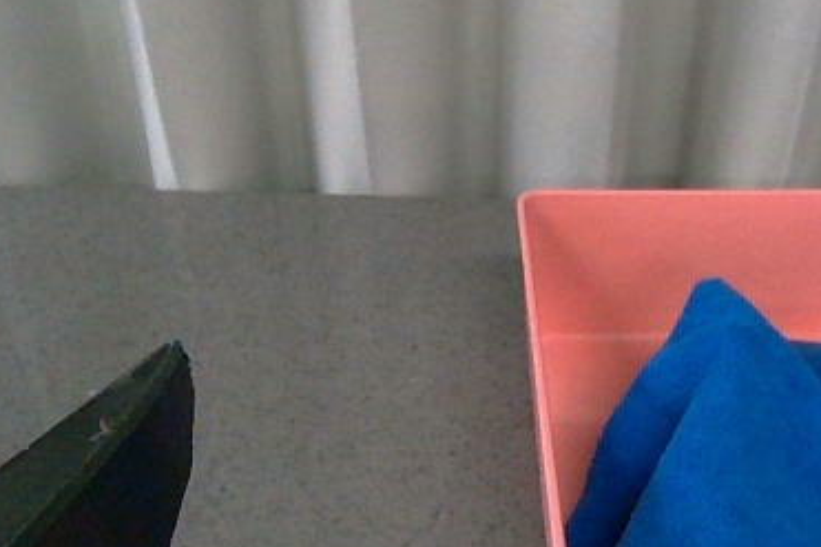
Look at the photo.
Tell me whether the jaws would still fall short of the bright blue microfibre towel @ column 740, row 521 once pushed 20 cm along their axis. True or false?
false

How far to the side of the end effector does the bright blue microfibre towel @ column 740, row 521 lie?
Maybe 95 mm to the right.

